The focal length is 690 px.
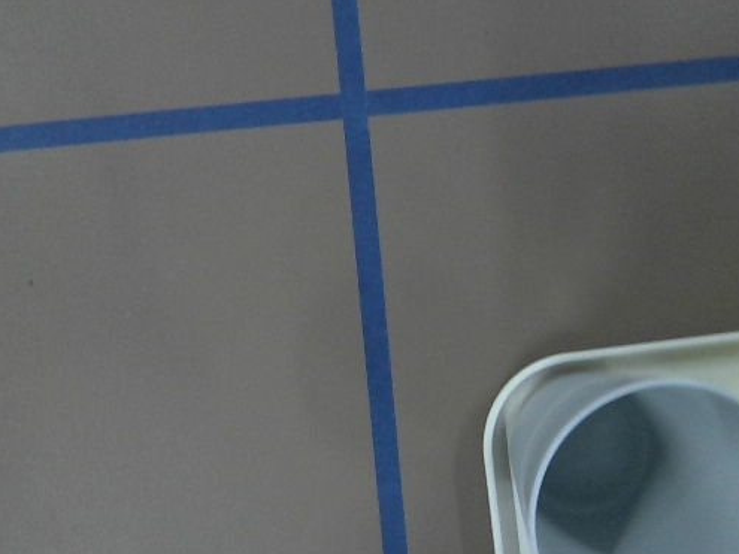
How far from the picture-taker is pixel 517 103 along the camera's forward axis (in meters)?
0.272

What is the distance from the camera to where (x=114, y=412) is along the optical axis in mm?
272

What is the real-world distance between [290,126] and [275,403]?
0.356 ft

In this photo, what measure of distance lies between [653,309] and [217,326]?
0.172 meters

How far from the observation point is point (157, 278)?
272mm

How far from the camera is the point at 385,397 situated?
10.72 inches

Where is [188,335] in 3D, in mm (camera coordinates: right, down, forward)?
(-71, 23, 272)

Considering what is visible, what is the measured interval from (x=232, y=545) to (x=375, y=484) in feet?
0.203

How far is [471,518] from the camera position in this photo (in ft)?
0.892

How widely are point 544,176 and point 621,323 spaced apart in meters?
0.065

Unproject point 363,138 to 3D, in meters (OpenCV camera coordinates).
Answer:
(-0.002, -0.054, 0.272)

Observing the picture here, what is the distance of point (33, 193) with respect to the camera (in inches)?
10.72

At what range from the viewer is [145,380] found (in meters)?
0.272

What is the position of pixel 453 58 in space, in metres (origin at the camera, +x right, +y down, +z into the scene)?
(0.032, -0.084, 0.272)

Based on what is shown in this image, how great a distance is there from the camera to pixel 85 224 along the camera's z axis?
27.2 centimetres

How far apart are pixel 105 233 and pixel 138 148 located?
3.5cm

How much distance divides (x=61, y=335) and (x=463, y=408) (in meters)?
0.160

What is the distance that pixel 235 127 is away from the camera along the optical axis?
0.272m
